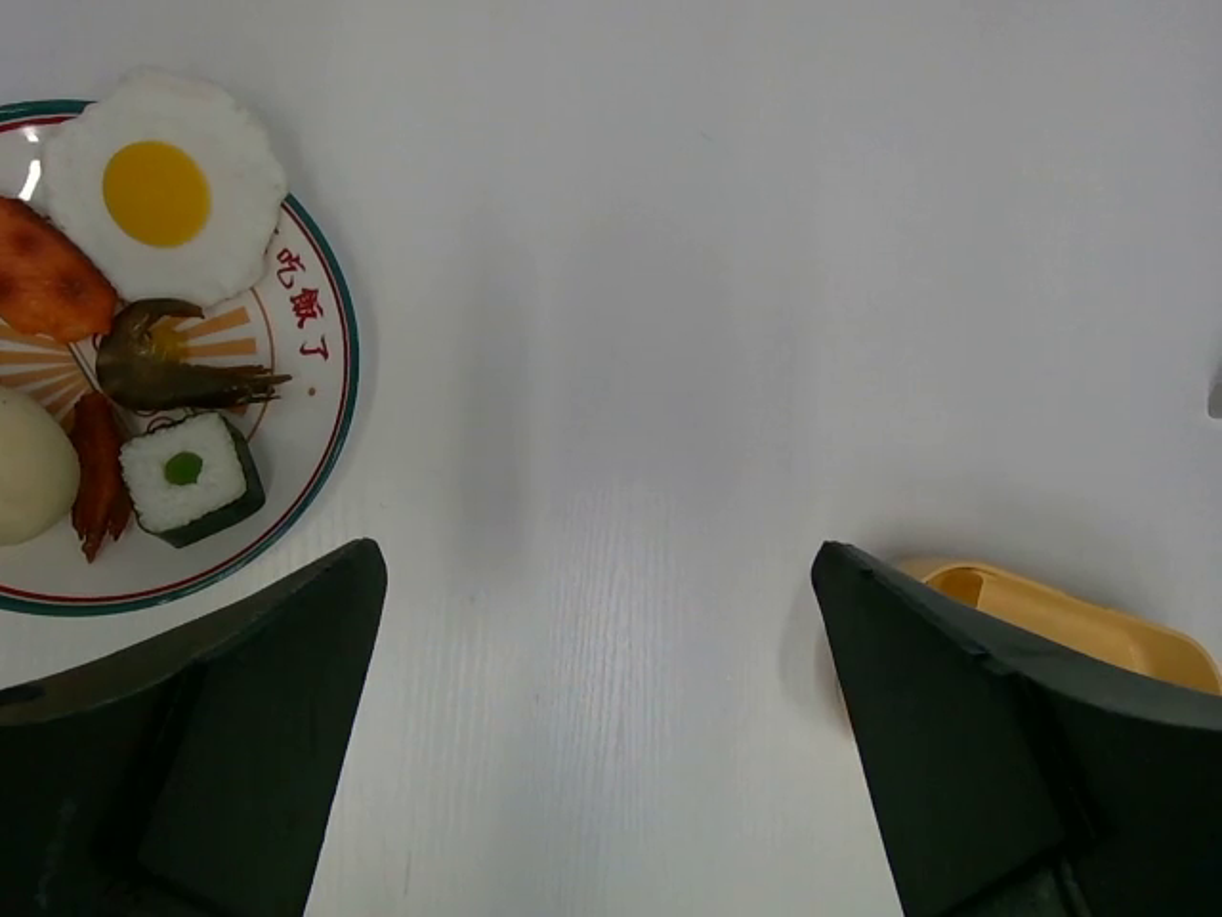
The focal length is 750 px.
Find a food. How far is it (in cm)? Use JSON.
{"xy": [159, 186], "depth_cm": 29.2}
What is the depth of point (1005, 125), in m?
0.400
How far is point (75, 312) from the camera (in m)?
0.286
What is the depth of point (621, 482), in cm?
34.9
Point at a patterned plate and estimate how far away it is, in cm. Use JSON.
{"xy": [327, 316], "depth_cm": 31.1}
